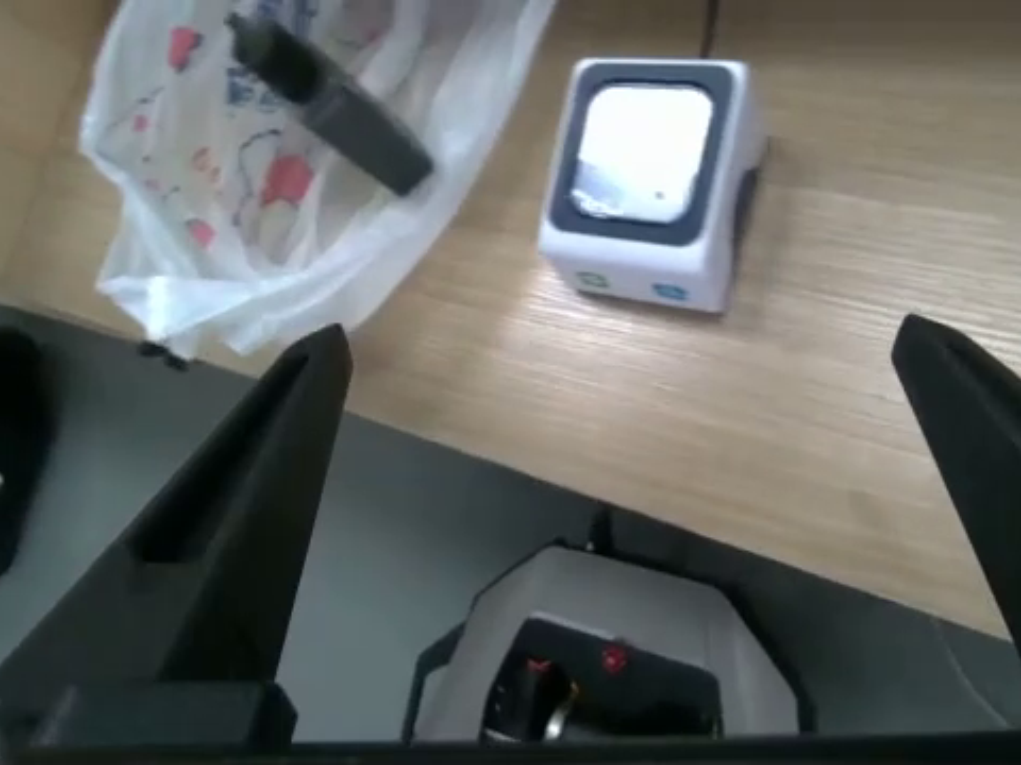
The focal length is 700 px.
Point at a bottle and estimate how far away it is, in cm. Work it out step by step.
Pixel: (335, 107)
Opposite edges: (303, 124), (347, 75)
Apparent size = sqrt((347 - 303)^2 + (124 - 75)^2) = 66 px
True size: about 3.8 cm
Distance = focal length * true size / apparent size = 700 * 3.8 / 66 = 40.3 cm
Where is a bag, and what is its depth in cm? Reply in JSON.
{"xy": [269, 245], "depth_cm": 49.7}
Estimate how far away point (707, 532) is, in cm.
35.1
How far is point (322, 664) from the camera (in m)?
1.261
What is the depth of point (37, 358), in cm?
171.5
